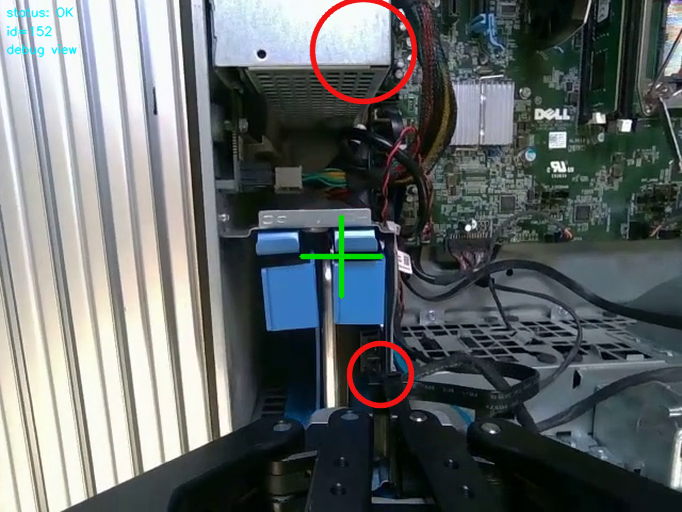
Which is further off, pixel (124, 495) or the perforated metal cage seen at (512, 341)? The perforated metal cage seen at (512, 341)
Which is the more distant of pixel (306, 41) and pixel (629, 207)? Pixel (629, 207)
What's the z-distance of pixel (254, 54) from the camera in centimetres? 14.6 centimetres
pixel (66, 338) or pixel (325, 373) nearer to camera Pixel (325, 373)
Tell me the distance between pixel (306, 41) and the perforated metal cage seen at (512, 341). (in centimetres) 23.0 centimetres
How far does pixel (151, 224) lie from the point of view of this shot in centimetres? 30.9 centimetres
